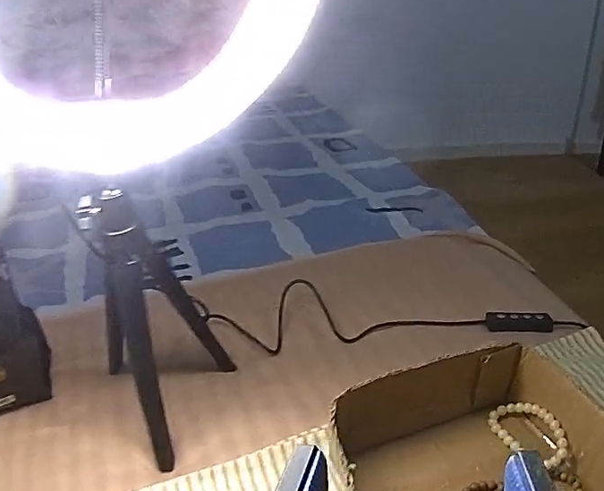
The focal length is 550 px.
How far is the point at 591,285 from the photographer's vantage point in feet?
3.938

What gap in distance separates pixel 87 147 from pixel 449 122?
171.7 centimetres

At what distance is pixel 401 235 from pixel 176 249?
292mm

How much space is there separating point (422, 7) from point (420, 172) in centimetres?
55.8

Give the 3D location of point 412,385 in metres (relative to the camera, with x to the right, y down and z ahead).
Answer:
(0.076, 0.098, 0.373)

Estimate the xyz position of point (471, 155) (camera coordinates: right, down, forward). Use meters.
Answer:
(0.610, -0.344, 1.951)

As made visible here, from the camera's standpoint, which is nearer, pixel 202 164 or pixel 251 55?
pixel 251 55

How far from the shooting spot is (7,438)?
407mm

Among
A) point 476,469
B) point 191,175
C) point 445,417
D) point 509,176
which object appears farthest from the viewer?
point 509,176

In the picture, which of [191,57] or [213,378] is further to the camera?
[213,378]

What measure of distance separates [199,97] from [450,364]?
9.77 inches

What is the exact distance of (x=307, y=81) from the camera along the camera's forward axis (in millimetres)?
1671

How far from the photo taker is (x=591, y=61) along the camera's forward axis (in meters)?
1.870

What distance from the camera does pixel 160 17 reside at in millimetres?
291

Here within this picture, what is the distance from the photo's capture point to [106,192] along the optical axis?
357mm

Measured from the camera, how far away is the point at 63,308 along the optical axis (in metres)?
0.584

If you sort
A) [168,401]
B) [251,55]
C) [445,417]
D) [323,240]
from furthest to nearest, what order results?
[323,240], [168,401], [445,417], [251,55]

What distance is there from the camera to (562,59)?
1.842m

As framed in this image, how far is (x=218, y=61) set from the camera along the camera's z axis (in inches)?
11.89

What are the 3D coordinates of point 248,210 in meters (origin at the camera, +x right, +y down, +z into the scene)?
(-0.079, -0.051, 0.802)

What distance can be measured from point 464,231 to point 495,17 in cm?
133.1

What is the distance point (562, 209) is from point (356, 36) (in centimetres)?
83.9

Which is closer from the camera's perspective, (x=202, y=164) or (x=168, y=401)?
(x=168, y=401)
